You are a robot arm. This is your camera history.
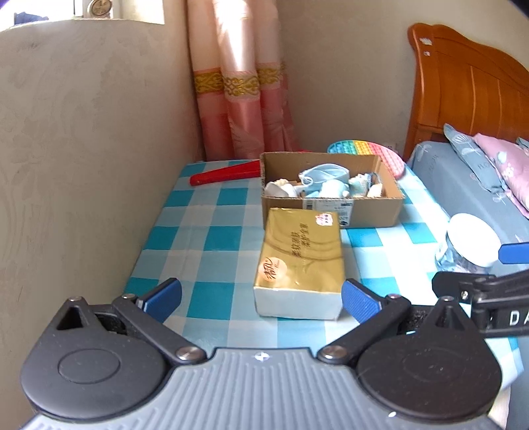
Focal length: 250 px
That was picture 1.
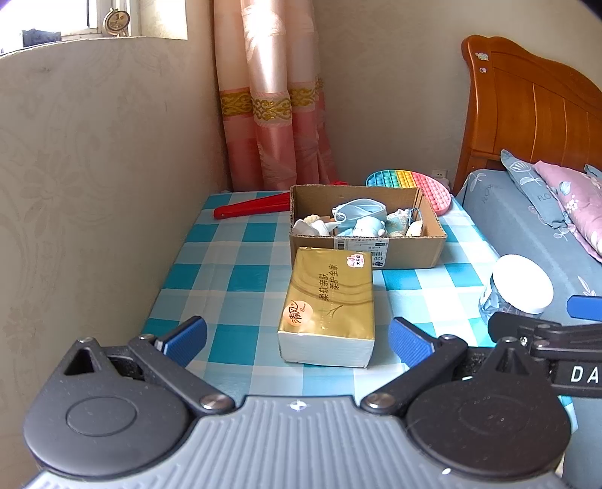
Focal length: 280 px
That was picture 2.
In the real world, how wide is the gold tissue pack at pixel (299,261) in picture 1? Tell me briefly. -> About 9.2 cm.
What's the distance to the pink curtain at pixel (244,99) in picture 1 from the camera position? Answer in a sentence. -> It's about 53.8 cm away.
